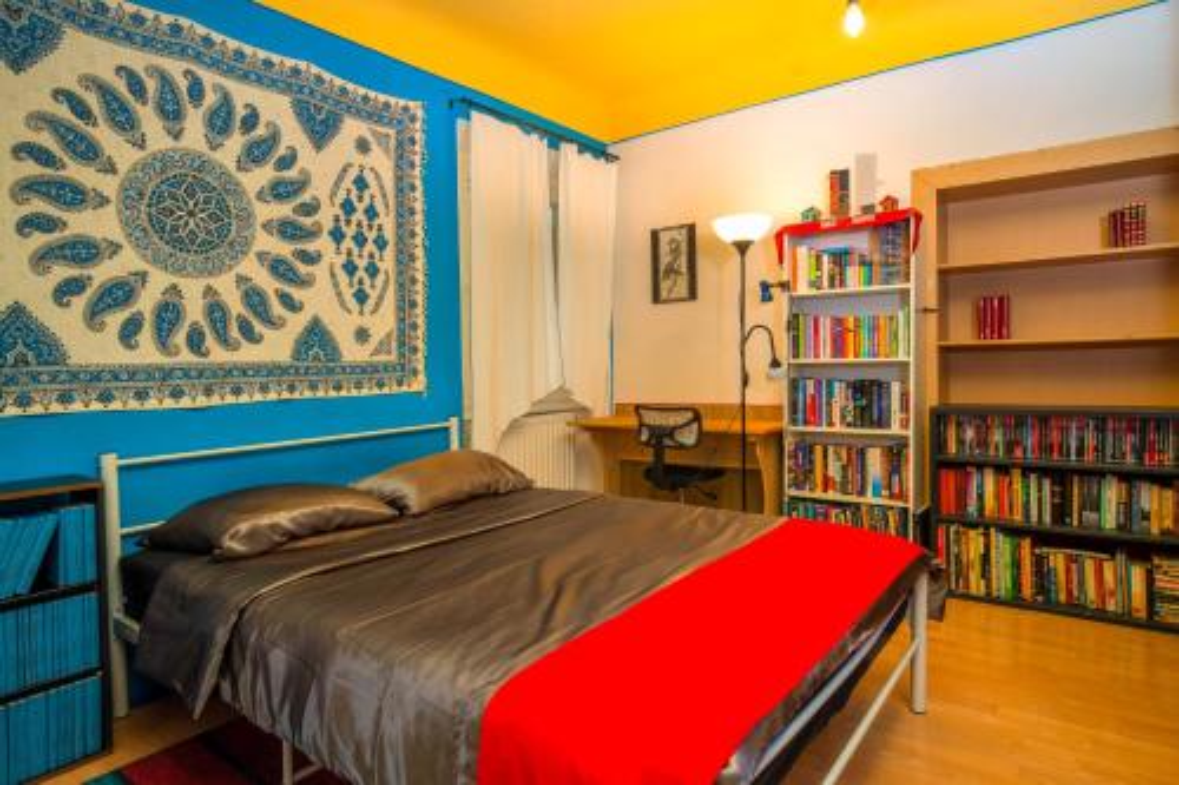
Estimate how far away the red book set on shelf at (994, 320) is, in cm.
315.2
